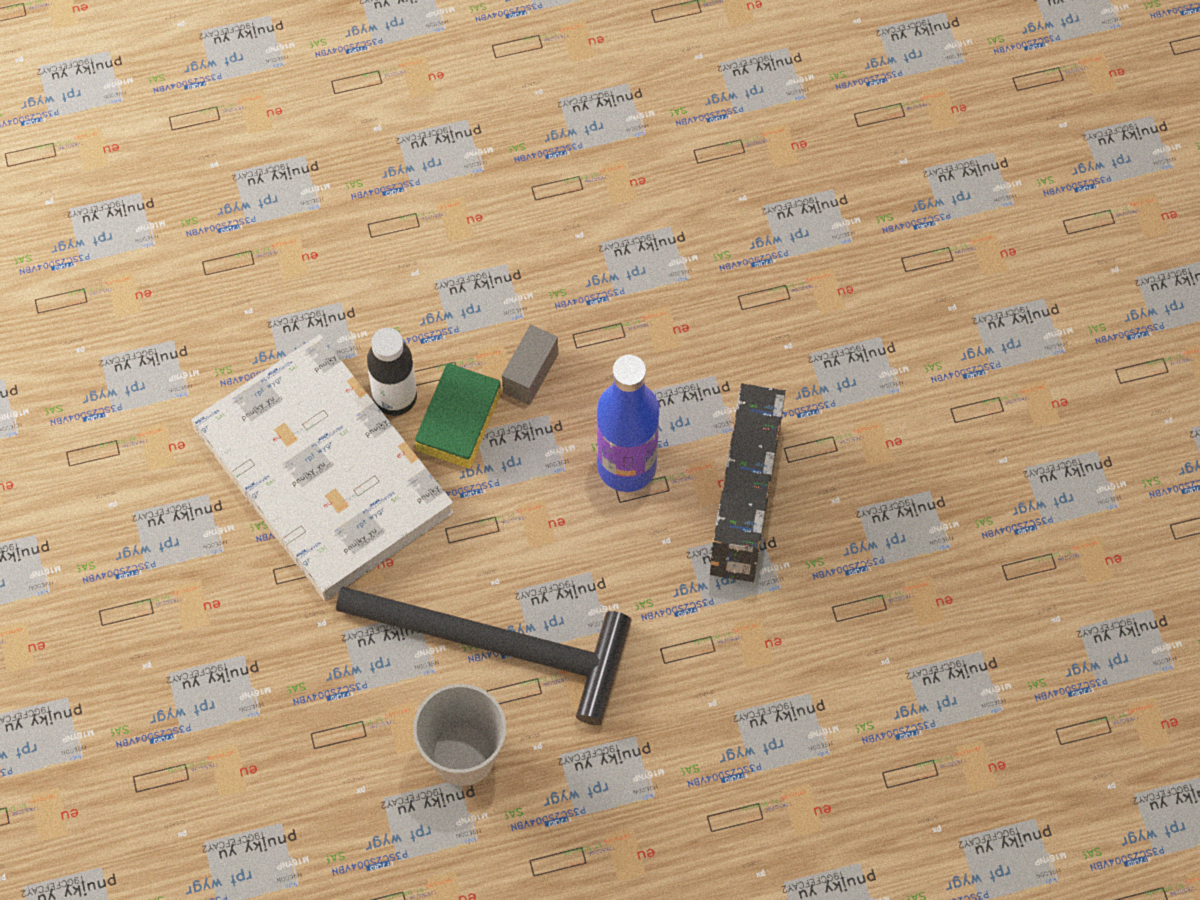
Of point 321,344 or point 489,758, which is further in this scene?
point 321,344

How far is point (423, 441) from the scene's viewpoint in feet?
10.115

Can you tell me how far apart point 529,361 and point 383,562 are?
24.9 centimetres

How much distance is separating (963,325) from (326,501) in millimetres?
675

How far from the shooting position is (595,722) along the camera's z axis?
2.989 metres

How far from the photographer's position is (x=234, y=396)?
10.184 feet

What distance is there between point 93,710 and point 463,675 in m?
0.360

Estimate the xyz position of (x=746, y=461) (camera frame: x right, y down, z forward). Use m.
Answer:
(0.142, 0.011, 3.007)

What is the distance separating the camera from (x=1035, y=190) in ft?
10.585

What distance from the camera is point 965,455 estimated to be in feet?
10.204

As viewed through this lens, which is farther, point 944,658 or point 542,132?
point 542,132

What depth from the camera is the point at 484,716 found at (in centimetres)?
295.9

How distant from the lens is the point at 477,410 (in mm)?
3096

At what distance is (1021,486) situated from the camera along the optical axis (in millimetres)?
3097

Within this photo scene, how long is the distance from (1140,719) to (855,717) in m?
0.277

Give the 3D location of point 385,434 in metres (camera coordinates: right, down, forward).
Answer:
(-0.214, -0.015, 3.088)
